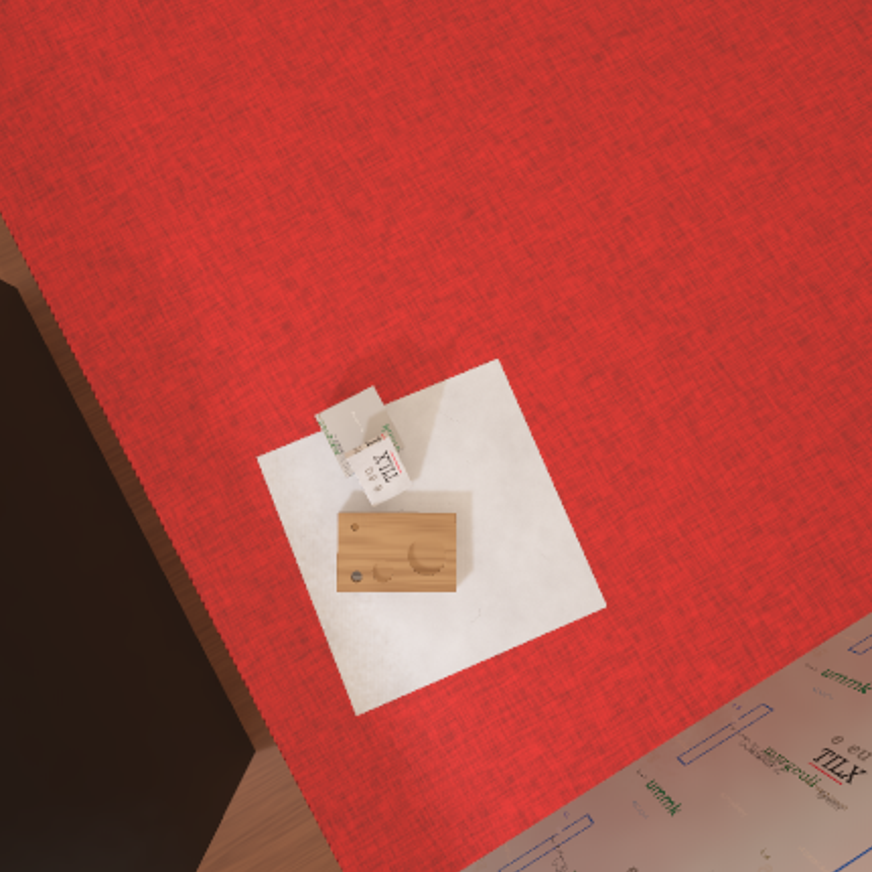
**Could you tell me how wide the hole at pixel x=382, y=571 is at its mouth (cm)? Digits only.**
2.0

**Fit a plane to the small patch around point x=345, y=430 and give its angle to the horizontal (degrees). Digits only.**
0

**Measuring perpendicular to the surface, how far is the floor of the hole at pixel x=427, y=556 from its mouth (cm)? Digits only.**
0.5

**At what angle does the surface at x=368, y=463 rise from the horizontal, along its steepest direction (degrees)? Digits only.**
45

